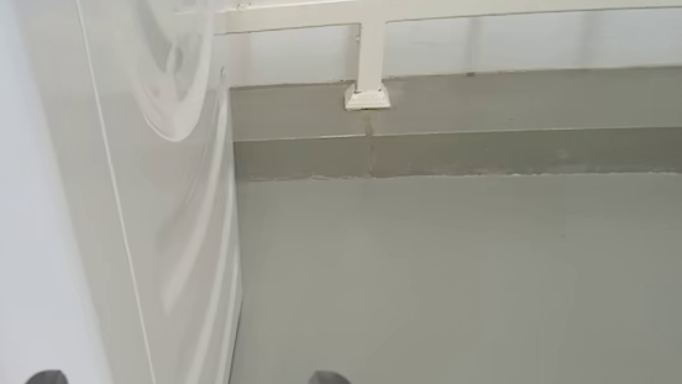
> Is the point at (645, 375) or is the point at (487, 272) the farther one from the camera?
The point at (487, 272)
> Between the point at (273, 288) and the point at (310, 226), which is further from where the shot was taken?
The point at (310, 226)
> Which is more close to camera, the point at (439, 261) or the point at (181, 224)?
The point at (181, 224)
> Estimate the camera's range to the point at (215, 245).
46.7 cm
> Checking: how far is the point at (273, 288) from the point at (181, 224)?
41.8 cm
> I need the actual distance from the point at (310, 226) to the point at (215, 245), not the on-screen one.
41.0 cm
